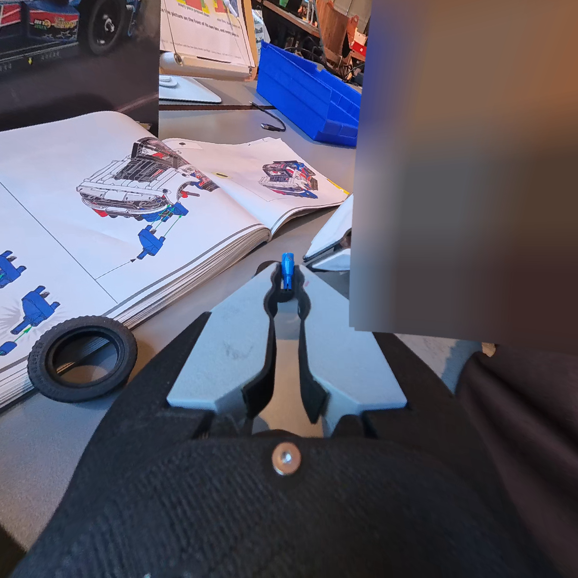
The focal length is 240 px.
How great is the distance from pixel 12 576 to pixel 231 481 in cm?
3.6

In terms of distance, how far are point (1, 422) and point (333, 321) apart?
0.166 meters

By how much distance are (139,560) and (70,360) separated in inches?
5.51

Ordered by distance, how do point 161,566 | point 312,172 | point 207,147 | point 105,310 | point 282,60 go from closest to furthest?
1. point 161,566
2. point 105,310
3. point 207,147
4. point 312,172
5. point 282,60

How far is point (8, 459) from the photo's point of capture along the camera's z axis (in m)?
0.111

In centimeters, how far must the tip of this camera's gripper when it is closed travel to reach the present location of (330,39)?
366.7

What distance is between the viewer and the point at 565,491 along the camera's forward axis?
157 millimetres

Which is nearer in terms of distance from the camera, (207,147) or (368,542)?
(368,542)

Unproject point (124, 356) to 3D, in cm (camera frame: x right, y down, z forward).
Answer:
(-8.9, 3.7, 13.2)

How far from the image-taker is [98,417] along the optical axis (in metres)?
0.131

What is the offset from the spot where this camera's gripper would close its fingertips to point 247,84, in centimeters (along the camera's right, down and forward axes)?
(-11.9, -57.7, 55.0)

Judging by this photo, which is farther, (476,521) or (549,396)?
(549,396)

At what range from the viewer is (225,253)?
0.210 meters

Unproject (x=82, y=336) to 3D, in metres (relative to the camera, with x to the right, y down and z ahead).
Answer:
(-0.114, 0.026, 0.134)

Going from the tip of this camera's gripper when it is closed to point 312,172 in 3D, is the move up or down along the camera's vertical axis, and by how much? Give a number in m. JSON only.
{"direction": "up", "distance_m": 0.207}

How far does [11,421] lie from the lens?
0.118 meters

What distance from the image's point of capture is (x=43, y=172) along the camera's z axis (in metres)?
0.185

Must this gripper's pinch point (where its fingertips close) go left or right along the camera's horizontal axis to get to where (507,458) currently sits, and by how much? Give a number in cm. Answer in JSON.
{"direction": "right", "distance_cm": 17.8}

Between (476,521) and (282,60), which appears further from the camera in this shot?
(282,60)

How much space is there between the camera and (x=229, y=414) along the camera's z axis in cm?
6.5

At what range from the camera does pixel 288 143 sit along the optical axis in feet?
1.679

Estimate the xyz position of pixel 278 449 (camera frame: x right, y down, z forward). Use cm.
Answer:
(-0.2, 3.4, 5.2)

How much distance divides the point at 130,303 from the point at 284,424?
0.427 ft

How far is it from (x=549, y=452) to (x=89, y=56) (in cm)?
49.7

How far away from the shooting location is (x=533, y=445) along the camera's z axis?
187mm

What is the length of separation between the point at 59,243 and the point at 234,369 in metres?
0.174

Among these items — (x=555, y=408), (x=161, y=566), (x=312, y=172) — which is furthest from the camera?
(x=312, y=172)
